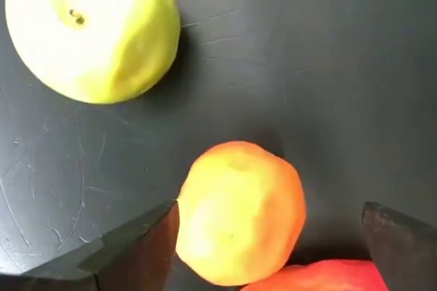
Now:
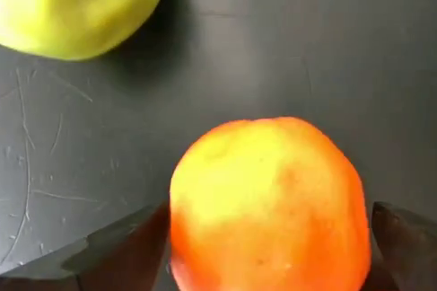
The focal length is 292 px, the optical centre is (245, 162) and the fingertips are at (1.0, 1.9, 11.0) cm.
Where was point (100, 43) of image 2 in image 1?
[136, 93]
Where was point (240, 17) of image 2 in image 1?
[243, 61]
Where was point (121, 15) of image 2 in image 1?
[151, 78]
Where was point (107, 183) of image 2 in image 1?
[136, 181]
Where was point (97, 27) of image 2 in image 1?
[135, 88]
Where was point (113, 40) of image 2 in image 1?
[145, 89]
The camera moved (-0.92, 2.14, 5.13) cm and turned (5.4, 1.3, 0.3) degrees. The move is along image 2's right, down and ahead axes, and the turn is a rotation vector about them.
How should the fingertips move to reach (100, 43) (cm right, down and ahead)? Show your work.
Same point in image 1: (136, 93)
Lens distortion: small
With the camera's turn undone = (136, 93) rotated by (-5.4, -1.3, -0.3) degrees = (130, 122)
Parallax in y = 122 - 43 = 79 px
Pixels from centre = 122 - 162 = -40 px
Depth = (focal length × move down - pixels from centre × move ahead) / parallax = (292 × 2.14 - (-40) × 5.13) / 79 = (624.88 - (-205.2)) / 79 = 830.08 / 79 = 10.5 cm
Right of the camera = (x - centre x) × depth / focal length = (100 - 245) × 10.5 / 292 = -5.2 cm
Down from the camera = (y - centre y) × depth / focal length = (43 - 162) × 10.5 / 292 = -4.3 cm
From the fingertips = (right, down, depth) - fingertips = (-5.2, -4.3, 10.5) - (1.0, 1.9, 11.0) = (-6.2, -6.2, -0.5) cm
Would closing now pinch that exact spot? no
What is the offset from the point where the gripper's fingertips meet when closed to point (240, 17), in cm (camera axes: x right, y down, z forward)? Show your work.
Same point in image 1: (243, 61)
Lens distortion: small
With the camera's turn undone = (243, 61) rotated by (-5.4, -1.3, -0.3) degrees = (236, 91)
Parallax in y = 91 - 17 = 74 px
Pixels from centre = 91 - 162 = -71 px
Depth = (focal length × move down - pixels from centre × move ahead) / parallax = (292 × 2.14 - (-71) × 5.13) / 74 = (624.88 - (-364.23)) / 74 = 989.11 / 74 = 13.4 cm
Right of the camera = (x - centre x) × depth / focal length = (240 - 245) × 13.4 / 292 = -0.2 cm
Down from the camera = (y - centre y) × depth / focal length = (17 - 162) × 13.4 / 292 = -6.7 cm
From the fingertips = (right, down, depth) - fingertips = (-0.2, -6.7, 13.4) - (1.0, 1.9, 11.0) = (-1.2, -8.6, 2.4) cm
Would closing now pinch that exact spot? no
